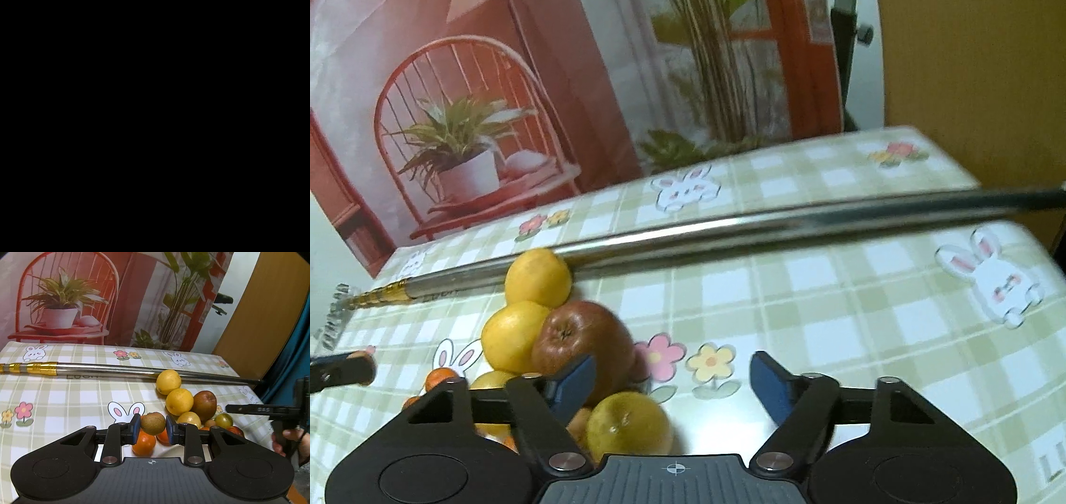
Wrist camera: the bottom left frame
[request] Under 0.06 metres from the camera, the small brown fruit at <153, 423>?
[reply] No.
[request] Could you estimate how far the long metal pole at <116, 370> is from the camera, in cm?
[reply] The camera is 30.2 centimetres from the long metal pole at <116, 370>.
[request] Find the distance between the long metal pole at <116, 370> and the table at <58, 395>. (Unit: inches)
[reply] ~5.3 inches
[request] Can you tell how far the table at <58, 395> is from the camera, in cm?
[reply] It's roughly 22.9 centimetres from the lens.
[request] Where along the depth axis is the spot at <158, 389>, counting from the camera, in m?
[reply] It's about 0.310 metres away.
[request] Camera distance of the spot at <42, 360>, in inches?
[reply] About 10.8 inches from the camera.
